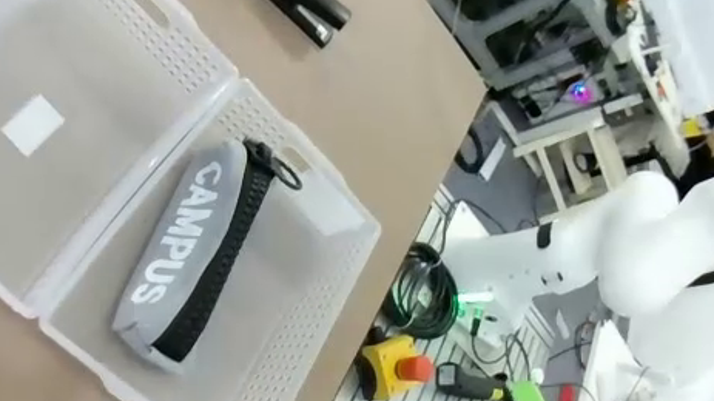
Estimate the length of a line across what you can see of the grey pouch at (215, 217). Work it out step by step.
Physical size: about 20.5 cm
Edge pixels: (130, 346), (264, 145)
Size in the image = sqrt((264 - 130)^2 + (346 - 145)^2) = 242 px
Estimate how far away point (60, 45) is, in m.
0.45
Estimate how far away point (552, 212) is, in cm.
284.0
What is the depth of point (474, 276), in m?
0.90
